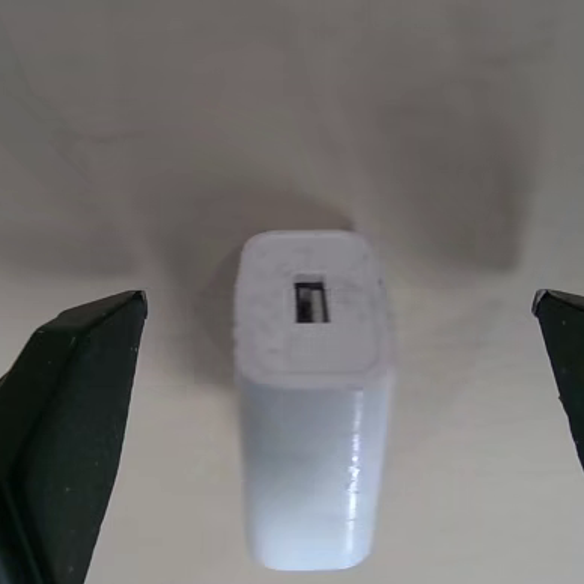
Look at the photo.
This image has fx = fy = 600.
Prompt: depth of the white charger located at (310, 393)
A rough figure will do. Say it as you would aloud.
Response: eight centimetres

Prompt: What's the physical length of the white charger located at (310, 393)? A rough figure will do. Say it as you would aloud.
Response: six centimetres

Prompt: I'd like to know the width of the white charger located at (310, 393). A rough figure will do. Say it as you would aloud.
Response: two centimetres

